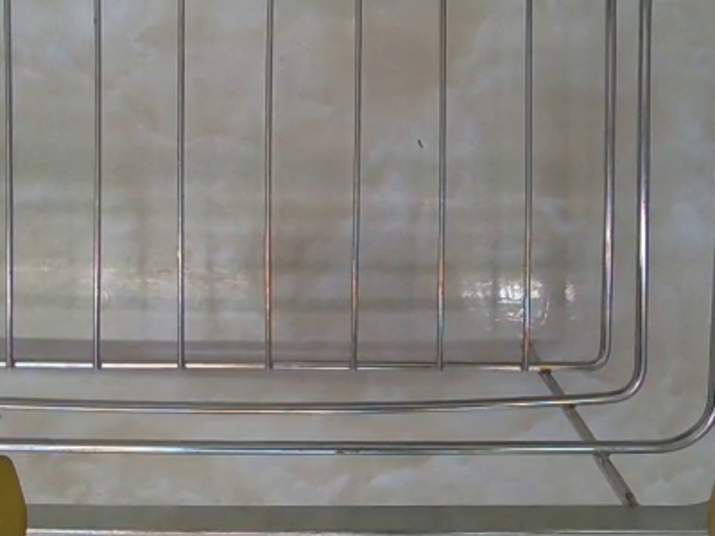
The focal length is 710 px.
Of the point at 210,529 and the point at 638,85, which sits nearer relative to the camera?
the point at 210,529

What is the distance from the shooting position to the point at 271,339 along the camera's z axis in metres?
0.271

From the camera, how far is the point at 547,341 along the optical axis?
0.273m

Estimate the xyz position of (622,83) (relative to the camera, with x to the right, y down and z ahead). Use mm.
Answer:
(102, -71, 265)

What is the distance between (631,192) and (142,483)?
0.218 metres

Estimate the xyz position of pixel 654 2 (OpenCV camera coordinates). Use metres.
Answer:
(0.114, -0.102, 0.263)

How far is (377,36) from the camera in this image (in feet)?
0.861

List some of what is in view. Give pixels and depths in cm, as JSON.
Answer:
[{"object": "dish rack", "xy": [400, 518], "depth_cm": 16.9}]

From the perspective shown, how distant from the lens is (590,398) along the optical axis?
0.779 ft

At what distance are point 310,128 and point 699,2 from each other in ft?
0.517

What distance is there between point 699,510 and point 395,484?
12.7 centimetres

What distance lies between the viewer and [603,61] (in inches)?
10.41

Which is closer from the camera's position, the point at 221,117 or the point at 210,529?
the point at 210,529

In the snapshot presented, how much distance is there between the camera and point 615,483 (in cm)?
19.5

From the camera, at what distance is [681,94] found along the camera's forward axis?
266 millimetres

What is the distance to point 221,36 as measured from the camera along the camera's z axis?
26.2 centimetres

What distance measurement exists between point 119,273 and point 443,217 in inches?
4.92
